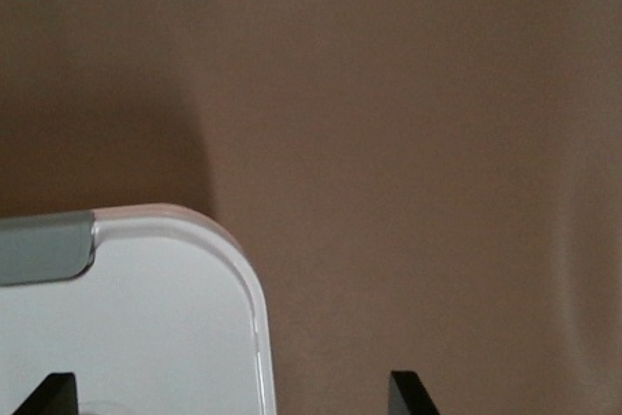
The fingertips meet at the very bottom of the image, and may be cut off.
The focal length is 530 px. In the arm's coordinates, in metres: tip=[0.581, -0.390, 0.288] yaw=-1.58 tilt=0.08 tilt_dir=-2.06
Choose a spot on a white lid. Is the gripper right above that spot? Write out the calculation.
White lid: pixel (155, 337)
Going straight down, the gripper lands at: (232, 296)
Gap right in the image: about -0.041 m
Gap up in the image: about -0.021 m
Image right, in the arm's axes = (cos(yaw), sin(yaw)) = (cos(-1.58), sin(-1.58)) = (-0.009, -1.000)
Image up, in the arm's axes = (-sin(yaw), cos(yaw)) = (1.000, -0.009)
Move = gap right * image right + gap up * image up = -0.041 * (-0.009, -1.000) + (-0.021) * (1.000, -0.009) = (-0.021, 0.041) m
New position = tip + move = (0.581, -0.390) + (-0.021, 0.041) = (0.560, -0.349) m
Length of the move = sqrt((-0.021)^2 + 0.041^2) = 0.046 m
Lined up (within 0.02 m)? 0.046 >= 0.02, so no
